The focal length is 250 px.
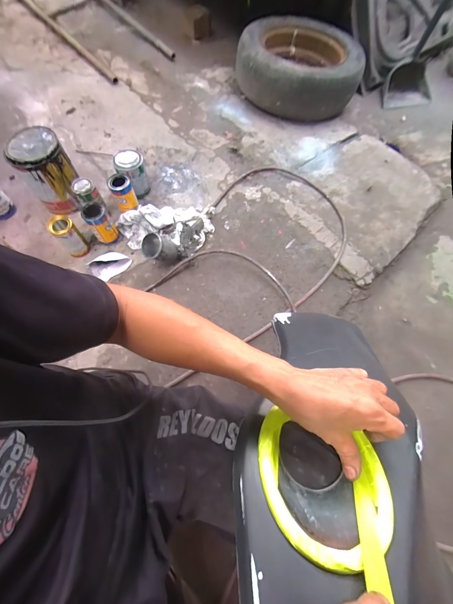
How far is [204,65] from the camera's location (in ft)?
4.488

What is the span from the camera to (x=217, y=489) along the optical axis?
0.322 metres

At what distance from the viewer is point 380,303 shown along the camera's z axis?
884 millimetres

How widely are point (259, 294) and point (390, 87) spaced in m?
1.450

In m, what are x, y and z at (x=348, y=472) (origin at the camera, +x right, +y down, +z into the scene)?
(0.142, 0.198, 0.291)

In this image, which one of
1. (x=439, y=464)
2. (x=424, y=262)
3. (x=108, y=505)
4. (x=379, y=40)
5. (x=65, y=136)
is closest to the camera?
(x=108, y=505)

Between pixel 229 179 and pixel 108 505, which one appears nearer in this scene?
pixel 108 505

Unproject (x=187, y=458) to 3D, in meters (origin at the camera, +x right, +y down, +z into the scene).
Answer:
(-0.053, 0.214, 0.341)

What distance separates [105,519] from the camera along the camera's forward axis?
269 mm

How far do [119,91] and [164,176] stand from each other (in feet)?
2.354

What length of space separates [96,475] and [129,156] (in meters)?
0.947

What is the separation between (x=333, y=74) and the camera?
1028 millimetres

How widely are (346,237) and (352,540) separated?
35.32 inches

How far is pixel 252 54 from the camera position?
1077 millimetres

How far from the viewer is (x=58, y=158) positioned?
2.555 ft

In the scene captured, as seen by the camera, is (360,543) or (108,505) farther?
(108,505)

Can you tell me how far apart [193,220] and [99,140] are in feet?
1.848

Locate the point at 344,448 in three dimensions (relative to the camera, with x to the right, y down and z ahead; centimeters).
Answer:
(13.5, 16.7, 28.6)

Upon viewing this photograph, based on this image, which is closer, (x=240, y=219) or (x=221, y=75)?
(x=240, y=219)

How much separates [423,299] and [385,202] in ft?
1.326

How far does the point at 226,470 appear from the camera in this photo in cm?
32.5

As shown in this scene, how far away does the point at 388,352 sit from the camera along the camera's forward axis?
82.5 centimetres

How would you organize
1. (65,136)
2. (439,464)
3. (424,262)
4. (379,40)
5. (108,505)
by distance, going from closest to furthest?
1. (108,505)
2. (439,464)
3. (424,262)
4. (65,136)
5. (379,40)
